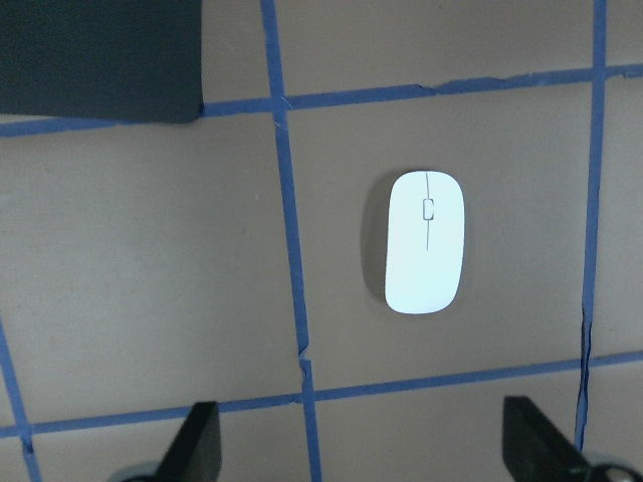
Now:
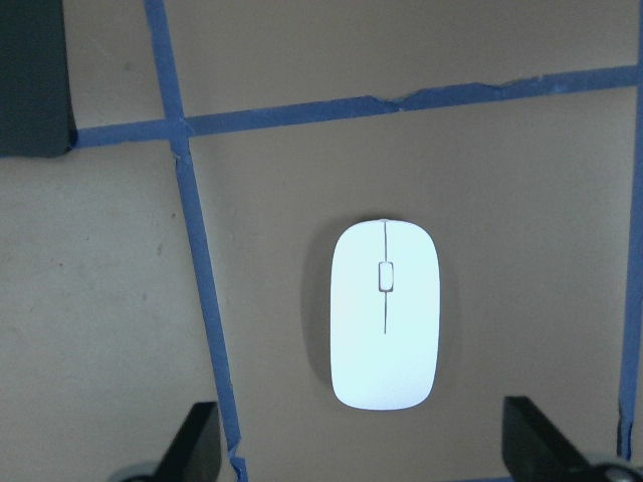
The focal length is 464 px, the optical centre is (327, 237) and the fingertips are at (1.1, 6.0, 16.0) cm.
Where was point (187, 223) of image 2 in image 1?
[280, 175]
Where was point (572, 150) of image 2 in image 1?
[550, 124]
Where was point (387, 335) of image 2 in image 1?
[428, 252]
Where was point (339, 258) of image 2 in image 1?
[394, 196]
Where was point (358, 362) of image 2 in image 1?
[405, 273]
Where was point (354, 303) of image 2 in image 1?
[406, 228]
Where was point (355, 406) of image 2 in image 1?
[399, 309]
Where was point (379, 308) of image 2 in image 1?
[423, 232]
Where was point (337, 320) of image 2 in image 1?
[393, 241]
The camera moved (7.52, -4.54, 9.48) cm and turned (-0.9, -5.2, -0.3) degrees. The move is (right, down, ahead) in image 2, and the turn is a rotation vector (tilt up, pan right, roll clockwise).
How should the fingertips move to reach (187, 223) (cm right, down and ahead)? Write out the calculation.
Match in image 1: (280, 175)
Lens distortion: small
Without the rotation = (280, 175) rotated by (0.9, 5.2, 0.3) degrees = (323, 168)
Parallax in x = 323 − 187 = 136 px
Pixels from centre = 323 − 327 = -4 px
Depth = (focal length × move right − pixels from centre × move ahead) / parallax = (464 × 7.52 − (-4) × 9.48) / 136 = (3489.28 − (-37.92)) / 136 = 3527.2 / 136 = 25.9 cm
Right of the camera = (x − centre x) × depth / focal length = (187 − 327) × 25.9 / 464 = -7.8 cm
Down from the camera = (y − centre y) × depth / focal length = (223 − 237) × 25.9 / 464 = -0.8 cm
Offset = (right, down, depth) − fingertips = (-7.8, -0.8, 25.9) − (1.1, 6.0, 16.0) = (-8.9, -6.8, 9.9) cm
Between the fingers? no
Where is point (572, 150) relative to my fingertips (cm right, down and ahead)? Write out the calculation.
Match in image 1: (550, 124)
Lens distortion: small
Without the rotation = (550, 124) rotated by (0.9, 5.2, 0.3) degrees = (606, 112)
Parallax in y = 112 − 150 = -38 px
Pixels from centre = 112 − 237 = -125 px
Depth = (focal length × move down − pixels from centre × move ahead) / parallax = (464 × (-4.54) − (-125) × 9.48) / (-38) = (-2106.56 − (-1185)) / (-38) = -921.56 / (-38) = 24.3 cm
Right of the camera = (x − centre x) × depth / focal length = (572 − 327) × 24.3 / 464 = 12.8 cm
Down from the camera = (y − centre y) × depth / focal length = (150 − 237) × 24.3 / 464 = -4.6 cm
Offset = (right, down, depth) − fingertips = (12.8, -4.6, 24.3) − (1.1, 6.0, 16.0) = (11.7, -10.6, 8.3) cm
Between the fingers? no
